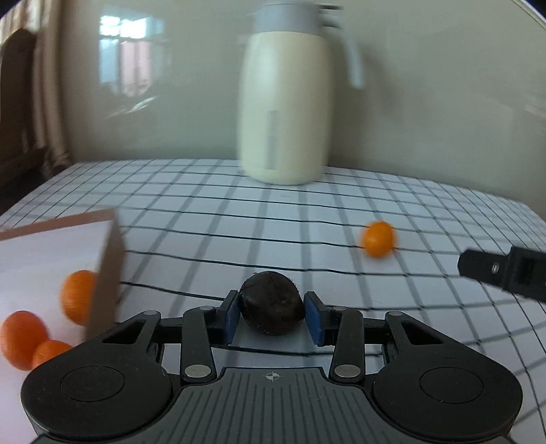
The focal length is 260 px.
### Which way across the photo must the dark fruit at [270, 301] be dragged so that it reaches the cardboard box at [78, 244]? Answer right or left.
left

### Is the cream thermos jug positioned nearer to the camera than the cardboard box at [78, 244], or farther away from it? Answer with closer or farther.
farther

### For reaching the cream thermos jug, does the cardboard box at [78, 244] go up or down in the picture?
up

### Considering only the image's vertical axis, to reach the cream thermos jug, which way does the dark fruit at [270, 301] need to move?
up

